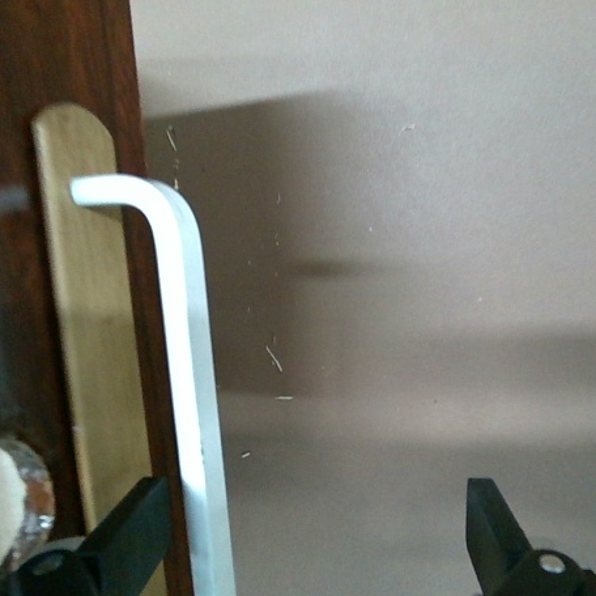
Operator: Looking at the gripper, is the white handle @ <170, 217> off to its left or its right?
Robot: left
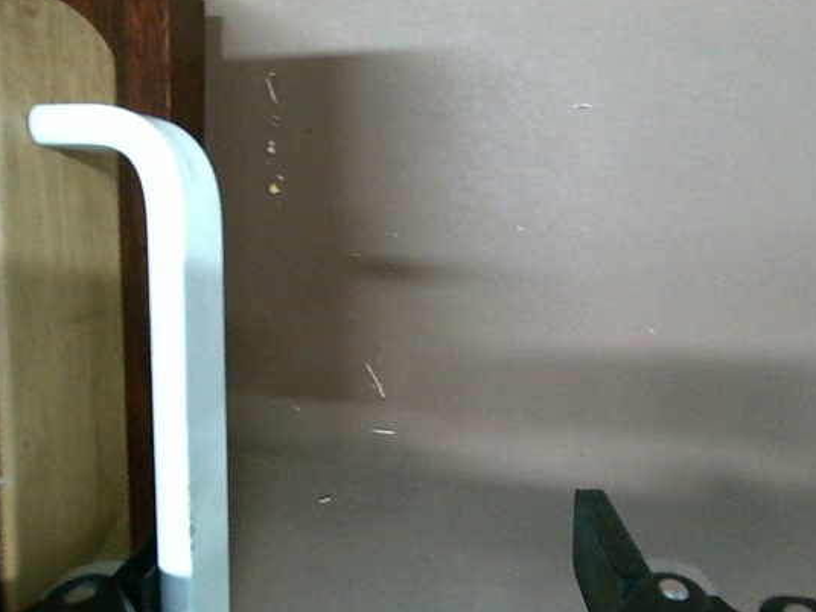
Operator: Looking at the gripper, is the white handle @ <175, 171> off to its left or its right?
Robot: left
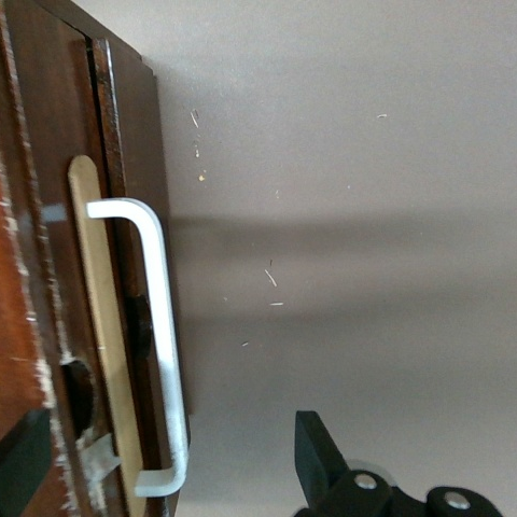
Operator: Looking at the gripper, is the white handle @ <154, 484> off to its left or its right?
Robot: left
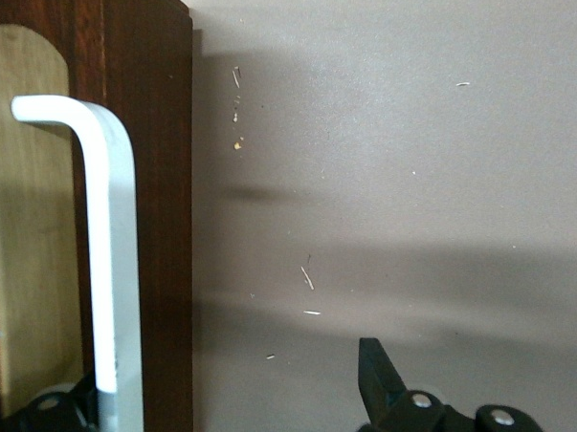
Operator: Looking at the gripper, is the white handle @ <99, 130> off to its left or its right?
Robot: left
